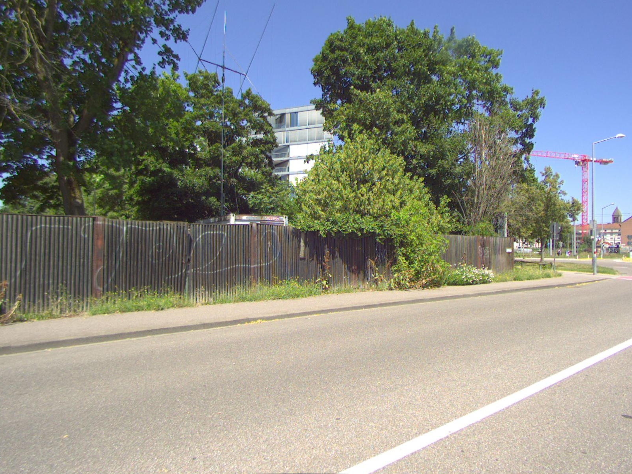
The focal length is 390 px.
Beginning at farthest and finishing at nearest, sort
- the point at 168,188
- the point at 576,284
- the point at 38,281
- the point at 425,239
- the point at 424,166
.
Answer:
the point at 168,188 > the point at 424,166 > the point at 576,284 > the point at 425,239 > the point at 38,281

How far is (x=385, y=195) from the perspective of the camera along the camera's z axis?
16083 mm

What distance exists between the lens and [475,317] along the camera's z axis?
841cm

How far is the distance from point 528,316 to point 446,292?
4.06m

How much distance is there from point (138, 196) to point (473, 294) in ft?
93.8

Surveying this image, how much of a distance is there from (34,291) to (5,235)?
3.89 ft

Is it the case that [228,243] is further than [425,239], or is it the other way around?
[425,239]

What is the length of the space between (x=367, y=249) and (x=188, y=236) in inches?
260

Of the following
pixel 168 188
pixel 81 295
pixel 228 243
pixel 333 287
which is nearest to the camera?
pixel 81 295

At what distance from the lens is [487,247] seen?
1916 centimetres

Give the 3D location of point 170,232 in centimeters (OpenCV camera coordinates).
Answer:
(-355, -10, 937)

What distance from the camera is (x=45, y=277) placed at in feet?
26.1

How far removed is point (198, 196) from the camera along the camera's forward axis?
2770 centimetres

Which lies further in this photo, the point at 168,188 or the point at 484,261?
the point at 168,188

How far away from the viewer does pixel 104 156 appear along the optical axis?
47.0ft

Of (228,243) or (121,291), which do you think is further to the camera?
(228,243)

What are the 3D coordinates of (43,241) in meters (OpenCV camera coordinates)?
(-5.67, 0.09, 7.89)

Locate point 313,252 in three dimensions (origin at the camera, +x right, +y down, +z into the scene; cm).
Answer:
(-8, 49, 1232)

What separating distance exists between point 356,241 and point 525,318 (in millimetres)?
6281

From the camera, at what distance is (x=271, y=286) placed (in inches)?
427

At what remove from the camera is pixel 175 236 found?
9.45 metres

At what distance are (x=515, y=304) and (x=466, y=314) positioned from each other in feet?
8.27

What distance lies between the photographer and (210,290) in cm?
996
